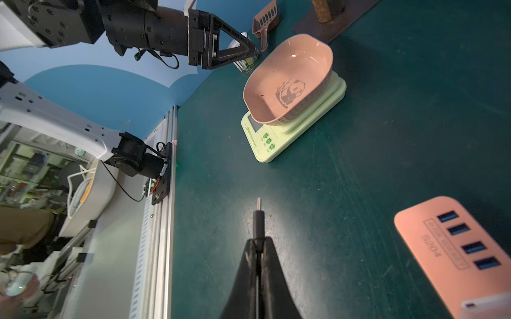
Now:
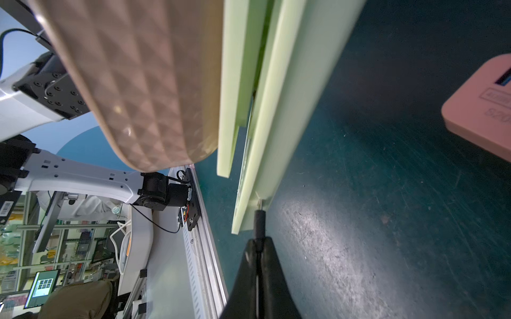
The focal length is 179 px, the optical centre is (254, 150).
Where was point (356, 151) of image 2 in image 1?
[323, 207]
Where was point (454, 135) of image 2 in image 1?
[398, 234]
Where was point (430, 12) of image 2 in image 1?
[421, 121]
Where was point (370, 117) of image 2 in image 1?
[343, 185]
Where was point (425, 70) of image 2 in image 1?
[399, 170]
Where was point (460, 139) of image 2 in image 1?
[401, 240]
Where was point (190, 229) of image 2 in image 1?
[153, 203]
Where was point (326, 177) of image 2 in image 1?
[291, 218]
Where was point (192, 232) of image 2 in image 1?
[154, 207]
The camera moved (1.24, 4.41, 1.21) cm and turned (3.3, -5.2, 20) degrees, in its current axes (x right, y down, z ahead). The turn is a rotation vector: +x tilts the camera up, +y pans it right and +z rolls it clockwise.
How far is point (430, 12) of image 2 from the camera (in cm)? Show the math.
Same point in image 1: (421, 121)
Lens distortion: small, but non-square pixels can throw off triangulation
Depth by eye ≈ 18.2 cm
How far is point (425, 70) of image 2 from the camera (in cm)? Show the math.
Same point in image 1: (399, 170)
Lens distortion: small, but non-square pixels can throw off triangulation
Depth by eye ≈ 17.4 cm
